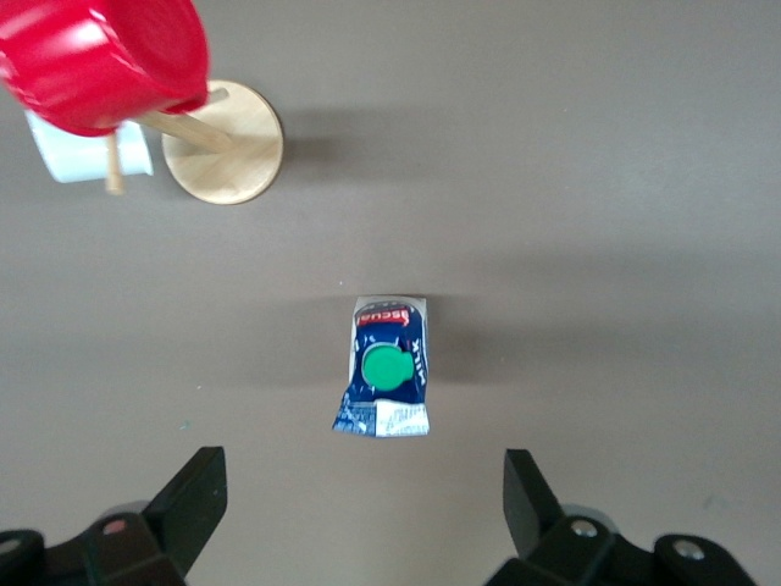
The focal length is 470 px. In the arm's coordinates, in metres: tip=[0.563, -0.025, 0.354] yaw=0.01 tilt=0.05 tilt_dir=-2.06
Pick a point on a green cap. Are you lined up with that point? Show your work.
Green cap: pixel (388, 366)
Spot straight below the gripper: (385, 355)
Offset right in the picture ~ 0.002 m
Offset up in the picture ~ -0.008 m
Picture right, in the arm's axes = (cos(yaw), sin(yaw)) = (cos(0.01), sin(0.01)) = (1.000, 0.010)
Picture up, in the arm's axes = (-sin(yaw), cos(yaw)) = (-0.010, 1.000)
Move = offset right * picture right + offset up * picture up = 0.002 * (1.000, 0.010) + (-0.008) * (-0.010, 1.000) = (0.002, -0.008) m
Goal = tip + move = (0.563, -0.025) + (0.002, -0.008) = (0.565, -0.033) m
Distance to move = sqrt(0.002**2 + (-0.008)**2) = 0.008 m
Lined up (within 0.02 m)? 0.008 < 0.02, so yes
